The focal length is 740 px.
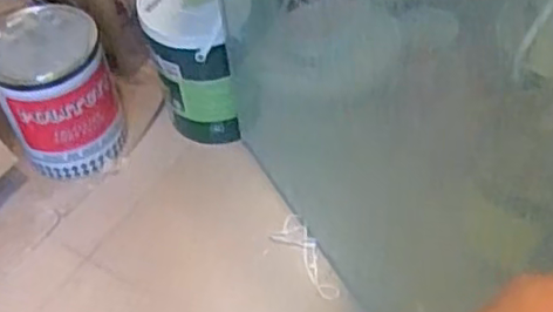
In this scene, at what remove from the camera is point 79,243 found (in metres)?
1.060

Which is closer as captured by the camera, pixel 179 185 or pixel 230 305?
pixel 230 305

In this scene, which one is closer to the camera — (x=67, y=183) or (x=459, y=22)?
(x=459, y=22)

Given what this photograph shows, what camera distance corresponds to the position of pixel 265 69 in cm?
107.3

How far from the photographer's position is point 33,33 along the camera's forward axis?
1.064m

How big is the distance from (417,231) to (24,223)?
0.562 m

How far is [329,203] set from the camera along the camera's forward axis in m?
1.025

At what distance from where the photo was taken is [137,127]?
118.7 cm

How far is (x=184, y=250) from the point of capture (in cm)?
103.9

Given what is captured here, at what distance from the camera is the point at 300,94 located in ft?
3.462

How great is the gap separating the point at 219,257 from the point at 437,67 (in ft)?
1.274

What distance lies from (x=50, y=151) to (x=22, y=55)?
0.468 ft

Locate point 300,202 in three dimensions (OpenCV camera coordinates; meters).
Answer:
(0.034, 0.065, 1.047)

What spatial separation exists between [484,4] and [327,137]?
0.908ft

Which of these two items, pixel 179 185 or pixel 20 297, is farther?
pixel 179 185

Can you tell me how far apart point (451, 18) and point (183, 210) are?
18.16 inches

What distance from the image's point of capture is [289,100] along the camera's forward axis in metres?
1.063

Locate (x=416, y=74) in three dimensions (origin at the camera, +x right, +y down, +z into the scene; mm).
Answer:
(184, -107, 982)

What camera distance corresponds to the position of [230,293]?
986mm

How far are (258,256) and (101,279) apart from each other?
22.2cm

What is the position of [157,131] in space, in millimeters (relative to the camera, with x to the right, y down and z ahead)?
(-189, -38, 1178)
